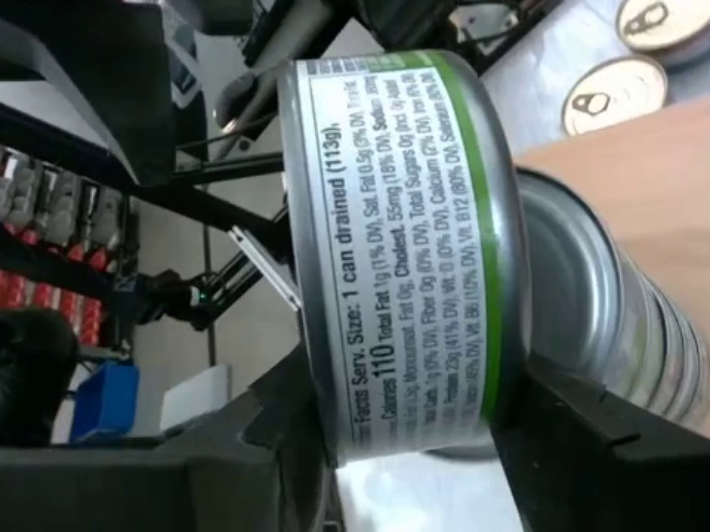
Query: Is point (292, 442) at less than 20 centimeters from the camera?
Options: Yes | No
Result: Yes
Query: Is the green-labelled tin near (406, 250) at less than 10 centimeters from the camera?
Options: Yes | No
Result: Yes
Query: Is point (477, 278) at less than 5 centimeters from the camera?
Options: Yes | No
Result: No
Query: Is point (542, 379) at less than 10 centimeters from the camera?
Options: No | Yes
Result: Yes
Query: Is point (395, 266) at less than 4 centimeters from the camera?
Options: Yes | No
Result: No
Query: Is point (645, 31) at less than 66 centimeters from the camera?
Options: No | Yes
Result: Yes
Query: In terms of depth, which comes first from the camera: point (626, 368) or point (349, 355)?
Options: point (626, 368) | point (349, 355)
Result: point (349, 355)
